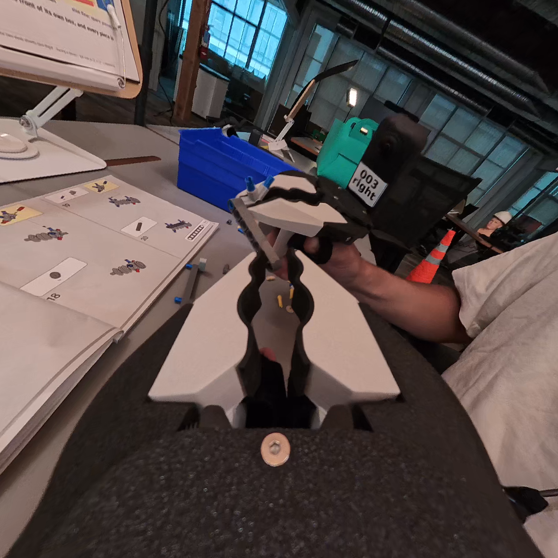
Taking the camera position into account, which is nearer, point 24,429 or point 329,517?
point 329,517

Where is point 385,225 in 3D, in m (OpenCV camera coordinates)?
(0.560, -0.288, 1.274)

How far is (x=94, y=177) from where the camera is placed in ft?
1.280

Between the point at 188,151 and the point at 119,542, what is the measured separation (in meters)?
0.504

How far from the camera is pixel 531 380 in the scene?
251mm

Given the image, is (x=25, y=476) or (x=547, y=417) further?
(x=547, y=417)

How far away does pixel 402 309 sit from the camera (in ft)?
1.172

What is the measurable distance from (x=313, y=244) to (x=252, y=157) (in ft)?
1.640

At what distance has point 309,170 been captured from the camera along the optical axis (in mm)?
1375

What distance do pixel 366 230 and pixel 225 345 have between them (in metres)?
0.200

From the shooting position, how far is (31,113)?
37.7 cm

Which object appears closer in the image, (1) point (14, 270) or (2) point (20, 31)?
(1) point (14, 270)

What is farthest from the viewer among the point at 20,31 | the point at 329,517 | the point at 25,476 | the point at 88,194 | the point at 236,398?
the point at 88,194

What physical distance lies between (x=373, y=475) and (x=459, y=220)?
4464 millimetres

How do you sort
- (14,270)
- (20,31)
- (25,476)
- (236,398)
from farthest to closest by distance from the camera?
1. (20,31)
2. (14,270)
3. (25,476)
4. (236,398)

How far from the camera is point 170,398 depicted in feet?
0.207

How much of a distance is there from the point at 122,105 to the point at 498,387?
174.81 inches

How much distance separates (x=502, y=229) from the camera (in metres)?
3.240

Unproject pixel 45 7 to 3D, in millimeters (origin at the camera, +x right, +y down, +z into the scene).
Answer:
(-257, -299, 268)

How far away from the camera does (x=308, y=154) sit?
275.7 centimetres

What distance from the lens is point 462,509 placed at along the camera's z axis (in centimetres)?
4.2

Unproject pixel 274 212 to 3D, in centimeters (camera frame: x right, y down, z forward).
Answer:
(-0.4, -4.8, 17.0)

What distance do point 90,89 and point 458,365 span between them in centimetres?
65.1
